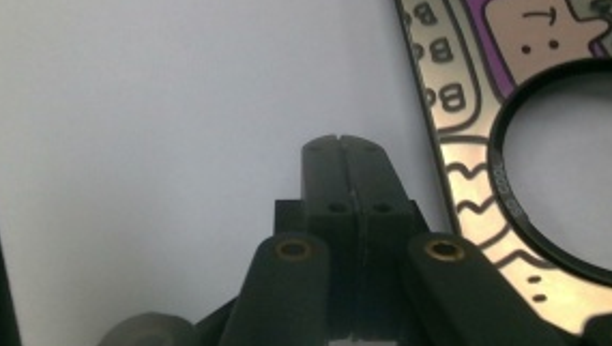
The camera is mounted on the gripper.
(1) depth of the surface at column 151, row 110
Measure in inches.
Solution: Approx. 6.1 inches
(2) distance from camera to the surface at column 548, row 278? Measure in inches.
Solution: Approx. 4.1 inches
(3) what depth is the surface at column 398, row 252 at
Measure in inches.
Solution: Approx. 3.0 inches
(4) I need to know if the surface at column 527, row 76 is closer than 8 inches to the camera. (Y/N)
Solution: Y
